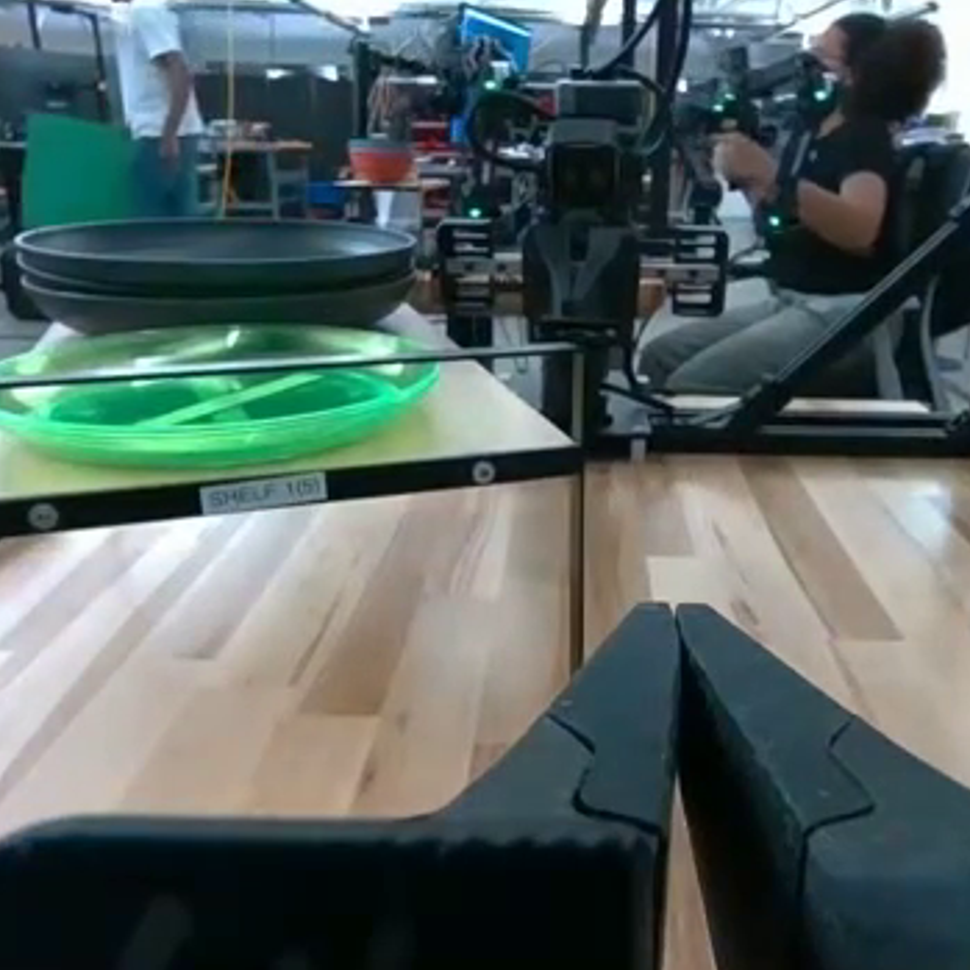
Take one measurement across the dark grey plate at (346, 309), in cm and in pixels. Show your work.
Real size ≈ 16.5 cm
Opposite edges: (40, 305), (401, 303)
Size in the image = √((401 - 40)² + (305 - 303)²) = 361 px
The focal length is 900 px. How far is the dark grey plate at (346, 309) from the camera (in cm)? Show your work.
Distance from the camera = focal length · real size / size in the image = 900 · 16.5 / 361 = 41.1 cm
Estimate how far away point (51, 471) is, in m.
0.28
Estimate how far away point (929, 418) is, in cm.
81.0
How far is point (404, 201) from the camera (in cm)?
212.4
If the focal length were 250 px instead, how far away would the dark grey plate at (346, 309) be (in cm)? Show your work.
Distance from the camera = focal length · real size / size in the image = 250 · 16.5 / 361 = 11.4 cm
